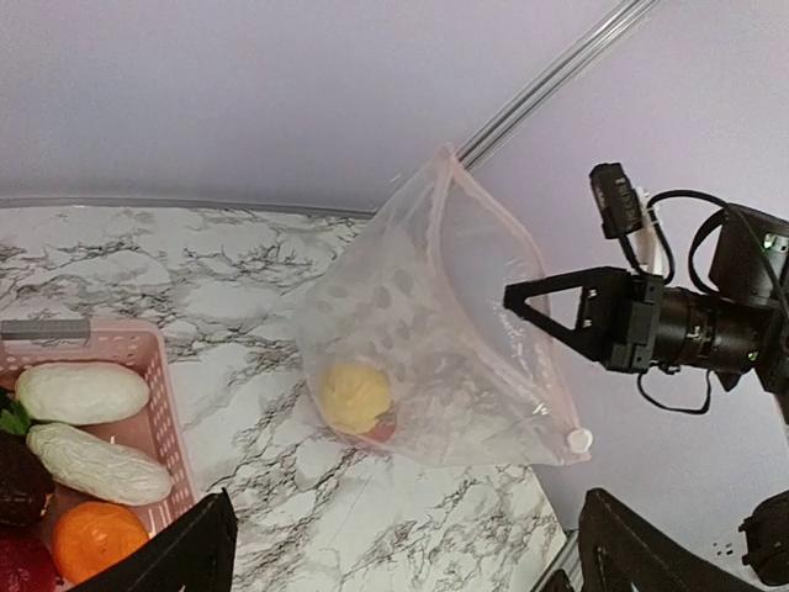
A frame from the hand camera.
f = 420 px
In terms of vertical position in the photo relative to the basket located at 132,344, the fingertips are further down.
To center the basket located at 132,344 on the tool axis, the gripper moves 241 millimeters left and 77 millimeters down.
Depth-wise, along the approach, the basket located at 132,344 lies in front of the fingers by 208 millimeters.
